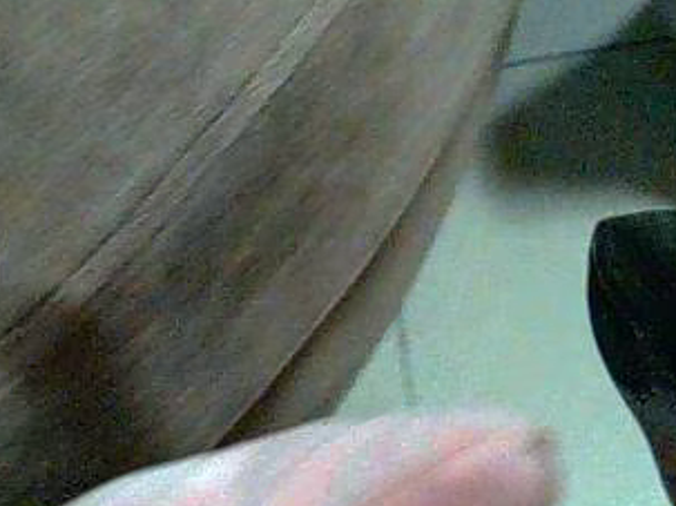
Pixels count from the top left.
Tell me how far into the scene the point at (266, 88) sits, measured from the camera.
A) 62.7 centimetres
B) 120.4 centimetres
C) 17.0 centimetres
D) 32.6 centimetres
C
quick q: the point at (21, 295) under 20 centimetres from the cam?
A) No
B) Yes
B
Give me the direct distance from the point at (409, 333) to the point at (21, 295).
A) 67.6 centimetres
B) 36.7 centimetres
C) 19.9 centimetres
B
